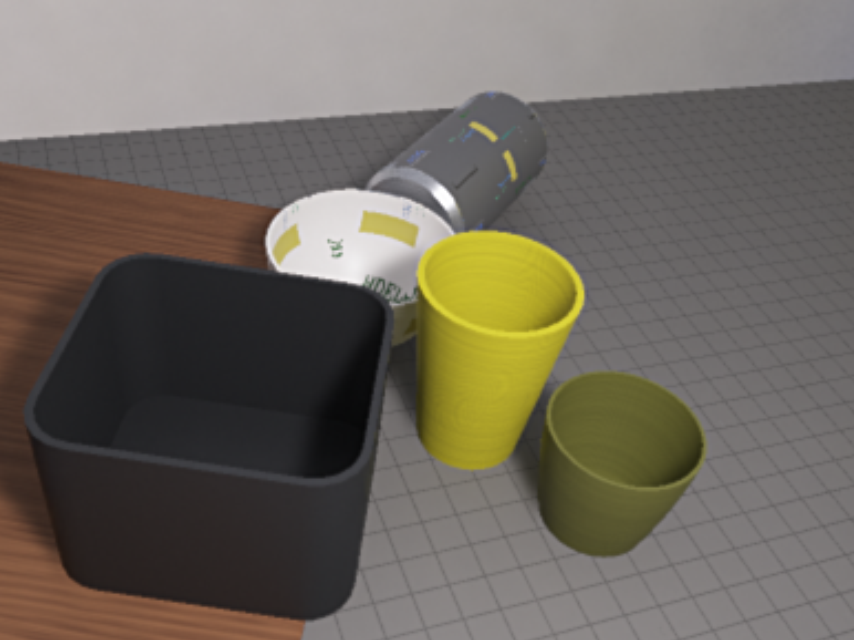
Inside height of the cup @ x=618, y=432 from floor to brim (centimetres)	5.5
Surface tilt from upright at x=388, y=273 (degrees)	40
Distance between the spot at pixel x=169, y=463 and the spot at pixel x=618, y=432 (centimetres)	21.6
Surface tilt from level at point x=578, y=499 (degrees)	83
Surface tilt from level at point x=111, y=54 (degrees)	90
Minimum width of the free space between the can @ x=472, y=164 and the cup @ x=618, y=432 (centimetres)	12.9
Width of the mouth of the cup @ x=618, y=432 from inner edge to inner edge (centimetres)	6.5
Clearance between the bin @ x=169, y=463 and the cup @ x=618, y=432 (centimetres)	6.9
